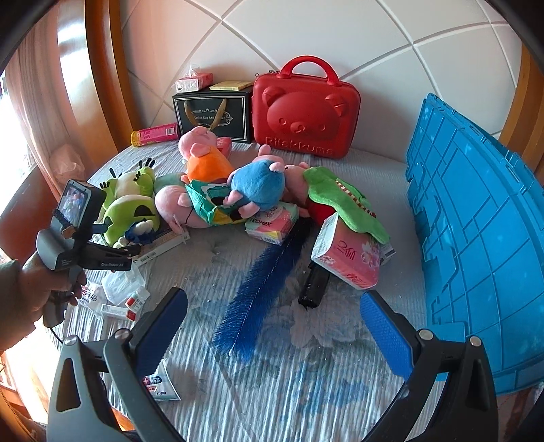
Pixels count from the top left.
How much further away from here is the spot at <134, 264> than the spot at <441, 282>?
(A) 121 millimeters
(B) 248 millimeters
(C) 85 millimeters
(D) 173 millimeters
(A) 121 millimeters
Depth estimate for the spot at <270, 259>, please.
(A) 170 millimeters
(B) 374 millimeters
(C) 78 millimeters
(B) 374 millimeters
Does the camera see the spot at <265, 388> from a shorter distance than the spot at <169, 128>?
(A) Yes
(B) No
(A) Yes
